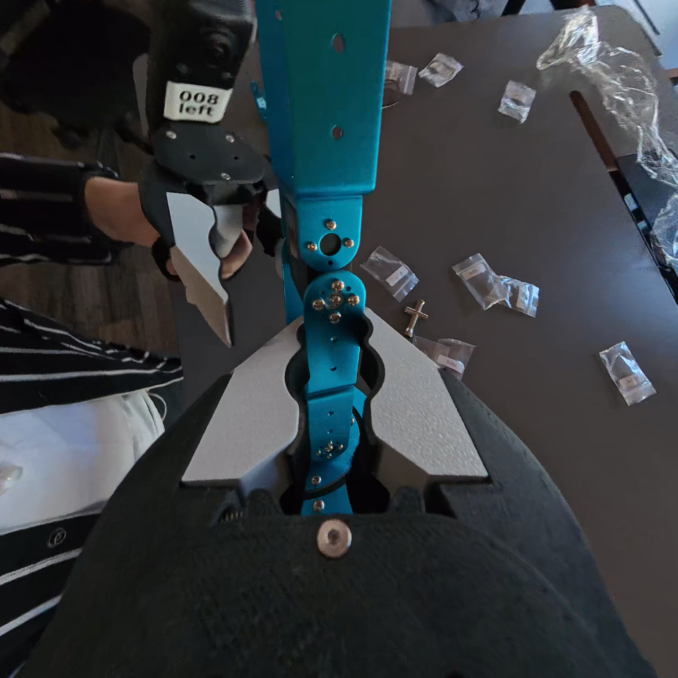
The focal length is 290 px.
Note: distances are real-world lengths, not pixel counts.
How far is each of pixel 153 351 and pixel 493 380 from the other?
1.408 metres

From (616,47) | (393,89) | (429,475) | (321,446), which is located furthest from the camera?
(616,47)

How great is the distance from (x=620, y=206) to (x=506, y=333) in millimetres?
251

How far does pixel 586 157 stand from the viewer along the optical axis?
0.391 m

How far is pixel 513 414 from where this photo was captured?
308 mm

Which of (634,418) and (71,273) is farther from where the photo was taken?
(71,273)

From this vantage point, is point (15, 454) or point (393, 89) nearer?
point (15, 454)

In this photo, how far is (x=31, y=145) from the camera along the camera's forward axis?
1.472 metres

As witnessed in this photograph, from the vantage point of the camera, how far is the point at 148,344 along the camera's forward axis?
130.3 centimetres

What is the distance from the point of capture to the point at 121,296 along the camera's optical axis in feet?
4.401

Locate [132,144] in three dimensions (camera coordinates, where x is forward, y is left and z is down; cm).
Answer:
(150.9, 108.7, -102.1)

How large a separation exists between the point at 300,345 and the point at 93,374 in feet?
1.019

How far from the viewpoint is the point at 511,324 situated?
0.330m

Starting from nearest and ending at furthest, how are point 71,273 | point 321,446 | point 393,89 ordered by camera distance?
point 321,446, point 393,89, point 71,273

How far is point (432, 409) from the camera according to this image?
80mm

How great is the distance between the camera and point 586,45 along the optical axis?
40.6cm

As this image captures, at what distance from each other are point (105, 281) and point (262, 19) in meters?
1.680

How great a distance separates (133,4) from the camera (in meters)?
1.720

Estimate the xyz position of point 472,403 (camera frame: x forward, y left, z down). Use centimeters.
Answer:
(8.3, -3.8, 1.9)

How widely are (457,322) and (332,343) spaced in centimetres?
24.4

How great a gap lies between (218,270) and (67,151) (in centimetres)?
208.7

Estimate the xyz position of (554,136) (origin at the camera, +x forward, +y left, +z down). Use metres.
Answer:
(0.394, -0.297, -0.278)
